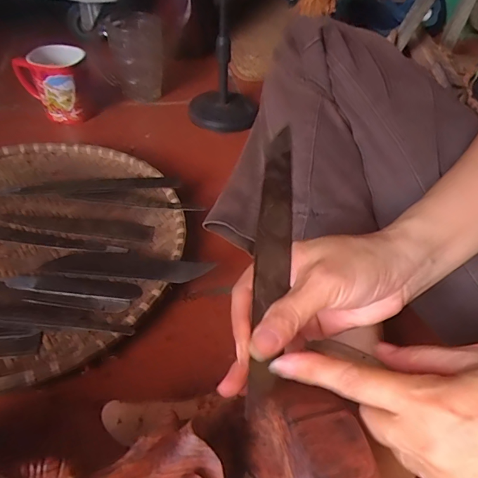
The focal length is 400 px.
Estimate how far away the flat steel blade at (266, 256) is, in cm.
24.6
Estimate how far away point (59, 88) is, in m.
0.559
